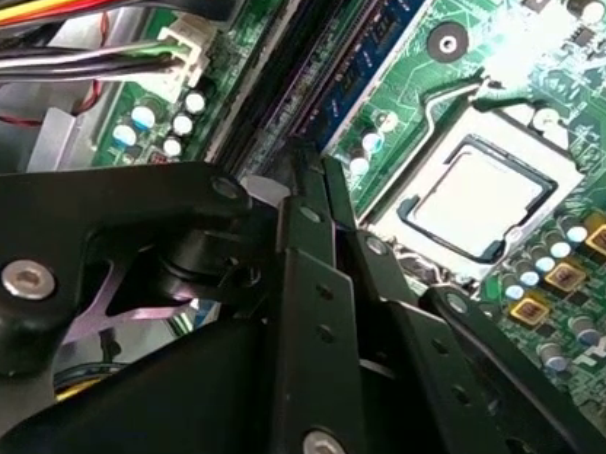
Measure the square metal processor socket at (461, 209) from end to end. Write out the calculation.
Real span ≈ 5.5 cm
Edge pixels: (422, 255), (530, 129)
Apparent span = sqrt((530 - 422)^2 + (255 - 129)^2) = 166 px
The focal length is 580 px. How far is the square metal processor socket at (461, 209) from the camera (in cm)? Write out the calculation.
Distance from the camera = focal length * real span / apparent span = 580 * 5.5 / 166 = 19.2 cm
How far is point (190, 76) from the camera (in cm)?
16.3
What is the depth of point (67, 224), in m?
0.088
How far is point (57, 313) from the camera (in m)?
0.073
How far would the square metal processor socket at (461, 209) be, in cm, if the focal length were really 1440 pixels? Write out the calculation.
Distance from the camera = focal length * real span / apparent span = 1440 * 5.5 / 166 = 47.7 cm
